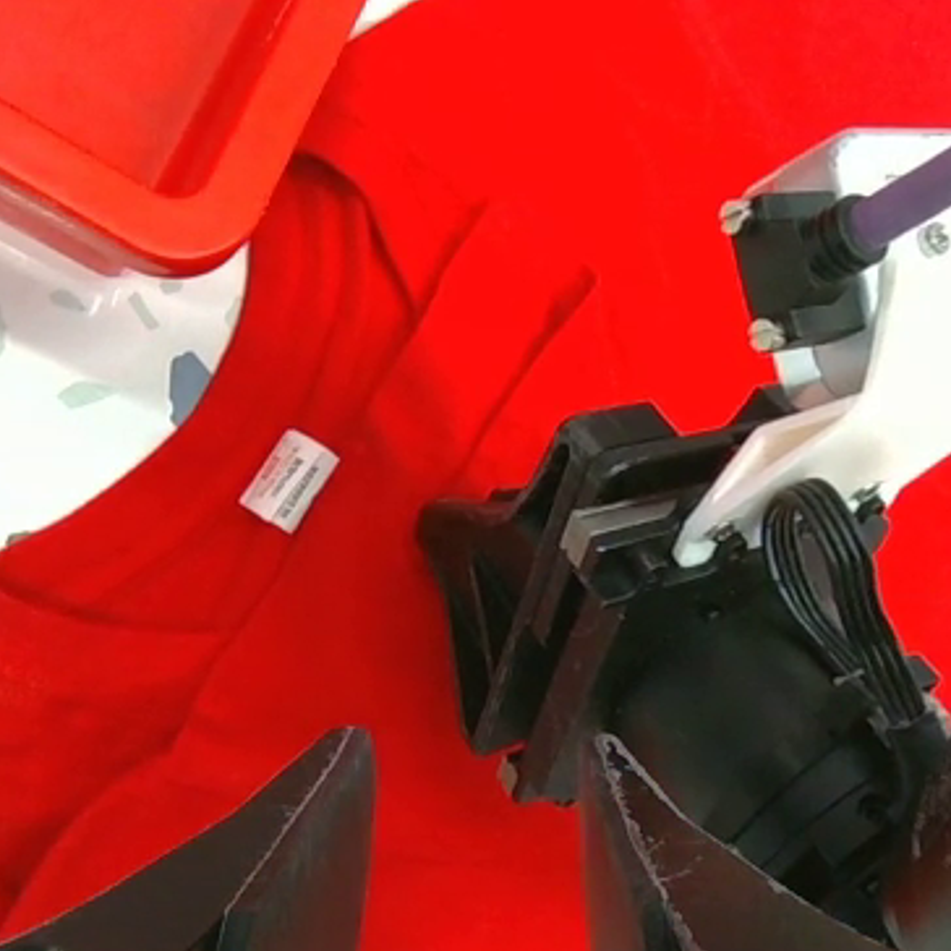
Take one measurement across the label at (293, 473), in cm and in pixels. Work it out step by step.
Physical size ≈ 2.6 cm
Opposite edges: (264, 520), (315, 441)
Size in the image = sqrt((315 - 264)^2 + (520 - 441)^2) = 94 px
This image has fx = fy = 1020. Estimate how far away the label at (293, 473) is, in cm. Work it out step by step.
Distance from the camera = focal length * physical size / size in the image = 1020 * 2.6 / 94 = 28.2 cm
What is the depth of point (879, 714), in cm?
18.7
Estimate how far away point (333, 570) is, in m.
0.30
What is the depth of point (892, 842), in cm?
17.0
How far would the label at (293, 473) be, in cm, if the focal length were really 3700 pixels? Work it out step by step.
Distance from the camera = focal length * physical size / size in the image = 3700 * 2.6 / 94 = 102.3 cm
